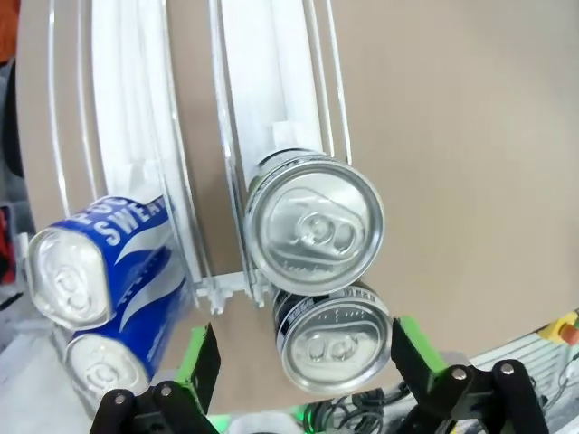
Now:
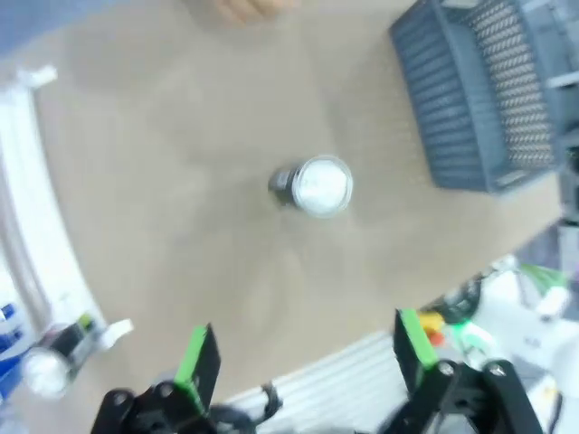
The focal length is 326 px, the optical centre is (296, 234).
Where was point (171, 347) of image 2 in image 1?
[405, 298]
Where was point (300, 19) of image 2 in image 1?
out of view
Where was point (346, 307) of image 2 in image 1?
[558, 283]
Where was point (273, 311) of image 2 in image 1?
[514, 272]
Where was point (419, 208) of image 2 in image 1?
out of view
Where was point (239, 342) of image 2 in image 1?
[473, 302]
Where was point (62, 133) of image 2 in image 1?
out of view
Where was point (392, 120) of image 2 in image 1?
out of view
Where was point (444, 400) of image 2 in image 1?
on the gripper
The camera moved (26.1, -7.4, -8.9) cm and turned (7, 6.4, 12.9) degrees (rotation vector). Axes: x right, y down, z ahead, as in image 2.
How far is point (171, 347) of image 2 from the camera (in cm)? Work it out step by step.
Same point in image 1: (405, 298)
Lens distortion: too large to triangulate
Depth ≈ 40.5 cm
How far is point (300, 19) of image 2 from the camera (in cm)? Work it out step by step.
Same point in image 1: out of view, so can't triangulate
Depth ≈ 39.5 cm
